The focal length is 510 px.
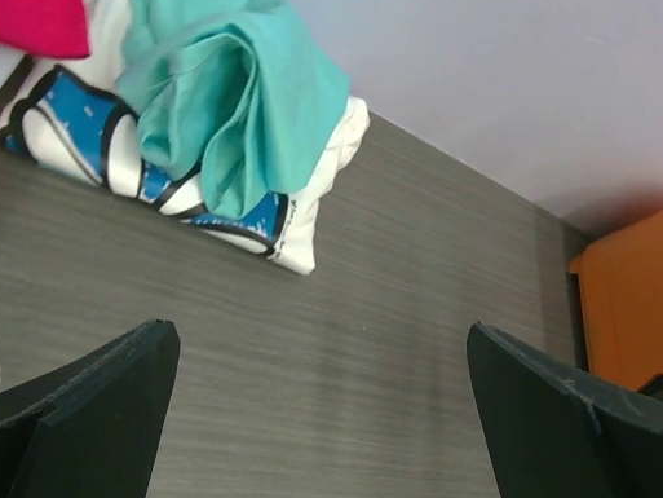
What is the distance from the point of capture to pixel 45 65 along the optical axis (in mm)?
353

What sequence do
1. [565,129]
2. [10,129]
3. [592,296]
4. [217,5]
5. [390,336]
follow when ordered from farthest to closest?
[592,296]
[565,129]
[390,336]
[217,5]
[10,129]

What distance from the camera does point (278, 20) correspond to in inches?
14.41

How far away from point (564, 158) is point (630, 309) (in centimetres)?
20.4

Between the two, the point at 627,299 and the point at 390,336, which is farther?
the point at 627,299

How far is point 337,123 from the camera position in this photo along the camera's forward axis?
19.40 inches

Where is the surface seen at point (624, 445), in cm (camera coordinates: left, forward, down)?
(-4.2, 7.0, 2.8)

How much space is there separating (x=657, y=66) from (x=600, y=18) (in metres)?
0.093

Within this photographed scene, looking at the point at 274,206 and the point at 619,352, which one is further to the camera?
the point at 619,352

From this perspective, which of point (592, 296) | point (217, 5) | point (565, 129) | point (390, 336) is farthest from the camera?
point (592, 296)

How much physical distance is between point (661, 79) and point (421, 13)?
26.1 cm

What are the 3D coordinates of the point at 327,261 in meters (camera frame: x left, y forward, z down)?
(0.004, 0.485, 0.013)

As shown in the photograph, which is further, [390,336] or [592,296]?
[592,296]

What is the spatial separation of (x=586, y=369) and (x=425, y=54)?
17.95 inches

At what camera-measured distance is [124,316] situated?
36.2 centimetres

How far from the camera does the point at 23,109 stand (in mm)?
337

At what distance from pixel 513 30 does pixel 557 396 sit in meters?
0.479

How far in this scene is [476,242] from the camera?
0.628 m

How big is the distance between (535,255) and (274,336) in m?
0.429

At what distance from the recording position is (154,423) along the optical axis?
127mm

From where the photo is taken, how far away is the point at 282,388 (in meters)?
0.411

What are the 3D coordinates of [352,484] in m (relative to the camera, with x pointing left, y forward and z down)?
(-0.017, 0.415, 0.197)

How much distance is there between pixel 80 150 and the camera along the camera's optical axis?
1.140 ft
